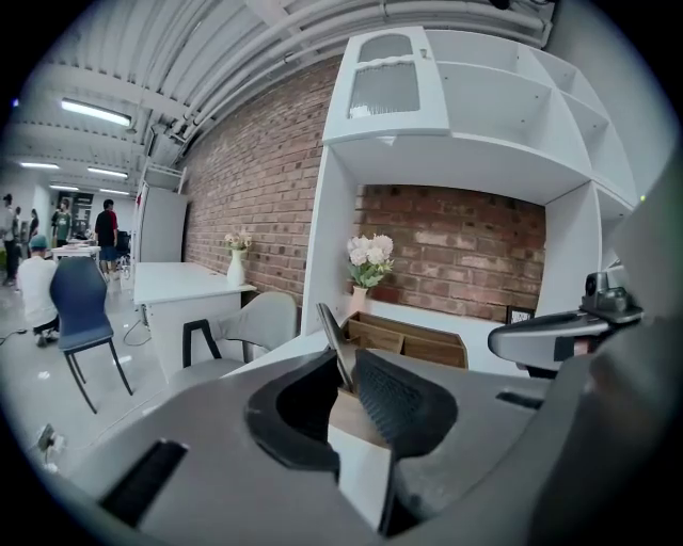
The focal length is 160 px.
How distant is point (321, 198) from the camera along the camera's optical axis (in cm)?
37.2

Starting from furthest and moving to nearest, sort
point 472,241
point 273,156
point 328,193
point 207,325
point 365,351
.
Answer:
point 273,156
point 207,325
point 472,241
point 328,193
point 365,351

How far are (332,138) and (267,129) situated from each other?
3.411 ft

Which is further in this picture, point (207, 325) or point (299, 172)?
point (299, 172)

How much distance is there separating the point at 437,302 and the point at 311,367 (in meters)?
0.59

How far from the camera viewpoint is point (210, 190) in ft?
3.94

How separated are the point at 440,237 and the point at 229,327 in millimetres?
989

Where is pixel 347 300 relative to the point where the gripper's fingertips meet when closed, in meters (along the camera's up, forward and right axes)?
(-0.054, 0.493, 0.006)

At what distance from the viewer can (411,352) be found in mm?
223

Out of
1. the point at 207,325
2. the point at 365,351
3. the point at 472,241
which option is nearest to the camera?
the point at 365,351

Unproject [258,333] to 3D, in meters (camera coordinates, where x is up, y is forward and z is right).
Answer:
(-0.292, 0.687, -0.404)

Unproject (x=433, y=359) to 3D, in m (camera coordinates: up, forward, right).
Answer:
(-0.134, 0.208, 0.136)

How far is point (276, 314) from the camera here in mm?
667

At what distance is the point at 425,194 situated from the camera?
54.0 centimetres

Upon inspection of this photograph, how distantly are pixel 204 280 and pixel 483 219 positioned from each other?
1.42 meters

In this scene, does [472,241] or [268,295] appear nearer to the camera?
[472,241]

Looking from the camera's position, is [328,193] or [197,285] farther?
[197,285]

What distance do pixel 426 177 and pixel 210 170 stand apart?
198.9 centimetres

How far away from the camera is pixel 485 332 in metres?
0.41

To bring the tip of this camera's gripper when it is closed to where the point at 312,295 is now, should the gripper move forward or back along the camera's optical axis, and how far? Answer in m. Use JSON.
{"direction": "forward", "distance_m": 0.295}

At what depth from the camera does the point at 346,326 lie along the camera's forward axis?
0.860 feet

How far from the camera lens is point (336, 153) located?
0.38 metres

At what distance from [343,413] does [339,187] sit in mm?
504

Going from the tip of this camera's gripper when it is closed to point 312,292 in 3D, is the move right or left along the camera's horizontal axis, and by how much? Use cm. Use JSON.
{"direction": "left", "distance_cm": 8.8}

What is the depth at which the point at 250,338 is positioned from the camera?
2.255ft

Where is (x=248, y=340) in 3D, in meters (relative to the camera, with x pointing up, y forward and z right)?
(-0.337, 0.687, -0.468)

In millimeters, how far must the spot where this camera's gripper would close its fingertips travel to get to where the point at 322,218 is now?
344
